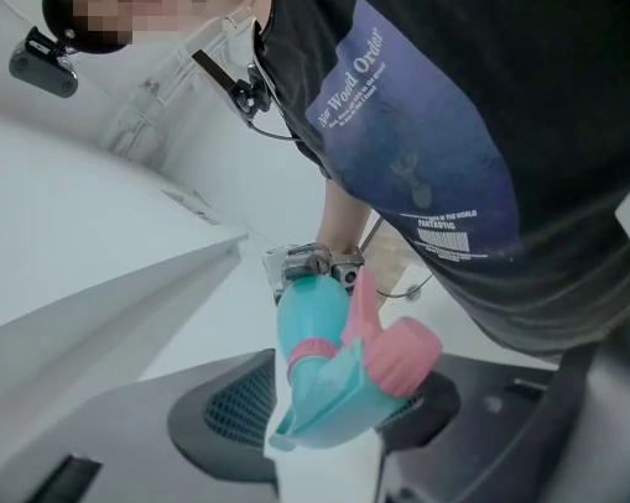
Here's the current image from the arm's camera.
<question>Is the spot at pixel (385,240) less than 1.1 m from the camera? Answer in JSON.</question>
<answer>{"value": false}</answer>
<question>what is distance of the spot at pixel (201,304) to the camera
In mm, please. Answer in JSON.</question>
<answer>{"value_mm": 653}</answer>
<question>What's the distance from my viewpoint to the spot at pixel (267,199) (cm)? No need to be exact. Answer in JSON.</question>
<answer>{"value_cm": 216}</answer>
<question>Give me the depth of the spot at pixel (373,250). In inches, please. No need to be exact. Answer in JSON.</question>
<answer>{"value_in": 92}</answer>
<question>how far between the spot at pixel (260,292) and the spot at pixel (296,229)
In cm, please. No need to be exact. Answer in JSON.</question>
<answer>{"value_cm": 121}</answer>
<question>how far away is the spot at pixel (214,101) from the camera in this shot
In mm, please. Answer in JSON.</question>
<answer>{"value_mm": 1875}</answer>
